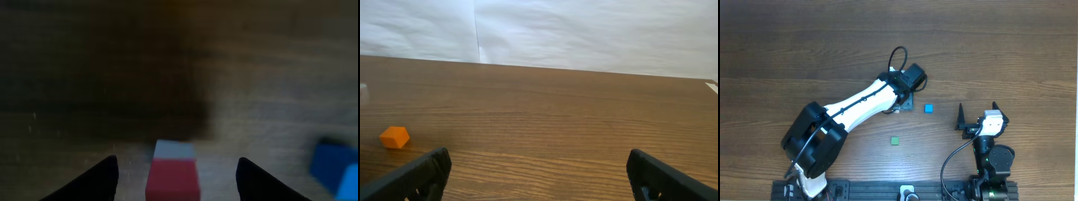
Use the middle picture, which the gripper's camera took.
The gap from the gripper tips to the orange cube at [394, 136] is around 12.3 inches.
